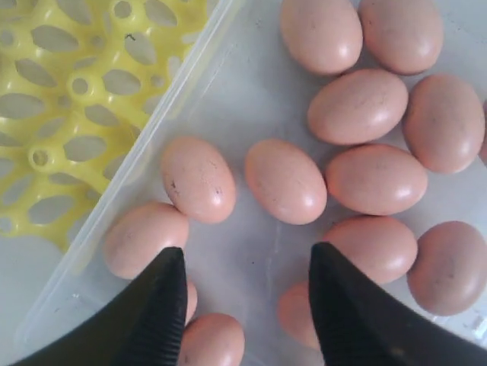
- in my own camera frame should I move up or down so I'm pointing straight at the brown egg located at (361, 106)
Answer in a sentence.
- Camera frame says up.
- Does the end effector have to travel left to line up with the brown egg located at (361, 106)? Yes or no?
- No.
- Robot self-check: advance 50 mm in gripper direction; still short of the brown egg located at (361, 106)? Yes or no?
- Yes.
